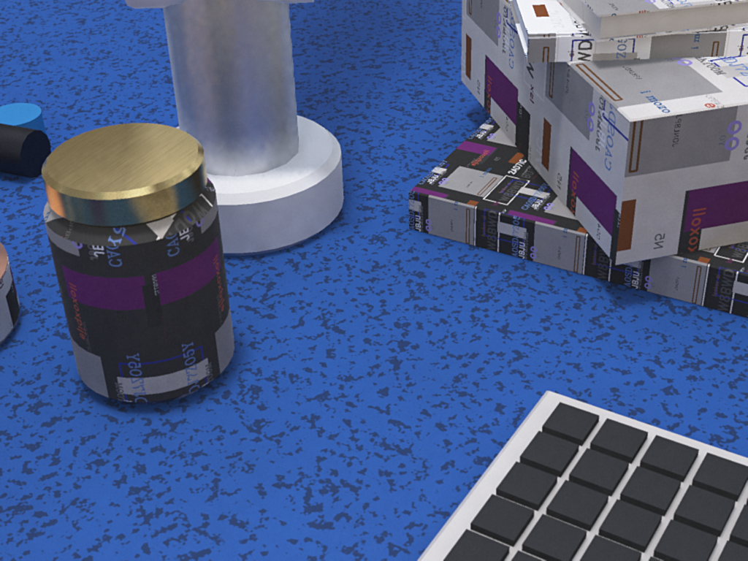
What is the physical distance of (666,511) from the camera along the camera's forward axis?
386mm

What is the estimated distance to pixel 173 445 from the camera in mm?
444

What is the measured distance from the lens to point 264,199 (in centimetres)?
54.1

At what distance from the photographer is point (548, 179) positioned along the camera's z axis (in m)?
0.561

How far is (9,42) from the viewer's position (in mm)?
808

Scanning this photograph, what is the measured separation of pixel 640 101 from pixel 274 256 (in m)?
0.191

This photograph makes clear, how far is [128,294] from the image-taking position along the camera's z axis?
42.9cm

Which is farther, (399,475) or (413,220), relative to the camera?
(413,220)

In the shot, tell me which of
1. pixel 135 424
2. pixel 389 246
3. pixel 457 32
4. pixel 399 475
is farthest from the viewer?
pixel 457 32

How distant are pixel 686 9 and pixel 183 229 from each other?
9.53 inches

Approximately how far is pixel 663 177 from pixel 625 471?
140mm

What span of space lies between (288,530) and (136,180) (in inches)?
5.45

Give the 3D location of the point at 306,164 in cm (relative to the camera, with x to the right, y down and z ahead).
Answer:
(-3.3, -5.7, 56.2)

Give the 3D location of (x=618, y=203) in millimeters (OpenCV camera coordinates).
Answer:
(104, -33, 485)

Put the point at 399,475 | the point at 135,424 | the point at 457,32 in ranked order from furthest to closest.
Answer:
the point at 457,32 → the point at 135,424 → the point at 399,475

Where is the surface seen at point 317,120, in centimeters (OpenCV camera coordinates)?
(-3.4, -9.7, 68.6)

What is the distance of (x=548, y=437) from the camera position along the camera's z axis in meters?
0.416

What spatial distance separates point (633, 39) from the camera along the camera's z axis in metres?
0.507

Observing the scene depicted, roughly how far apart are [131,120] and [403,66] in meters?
0.182

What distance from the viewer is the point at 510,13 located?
1.881 ft

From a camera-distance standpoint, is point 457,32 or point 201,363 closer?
point 201,363

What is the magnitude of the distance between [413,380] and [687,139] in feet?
0.498
